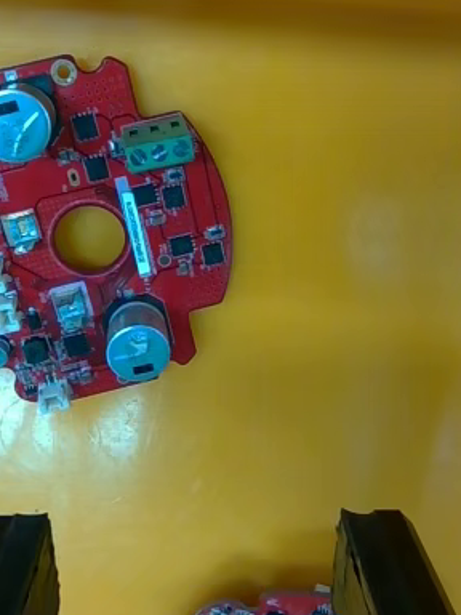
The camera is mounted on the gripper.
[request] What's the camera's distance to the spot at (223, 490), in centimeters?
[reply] 21.1 centimeters
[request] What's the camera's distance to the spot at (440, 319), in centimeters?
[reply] 18.3 centimeters
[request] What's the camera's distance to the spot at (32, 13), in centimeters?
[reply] 14.1 centimeters
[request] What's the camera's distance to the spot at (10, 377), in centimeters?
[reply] 18.9 centimeters
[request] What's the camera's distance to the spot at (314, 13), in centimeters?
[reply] 14.4 centimeters
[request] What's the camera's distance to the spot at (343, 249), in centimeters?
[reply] 17.2 centimeters
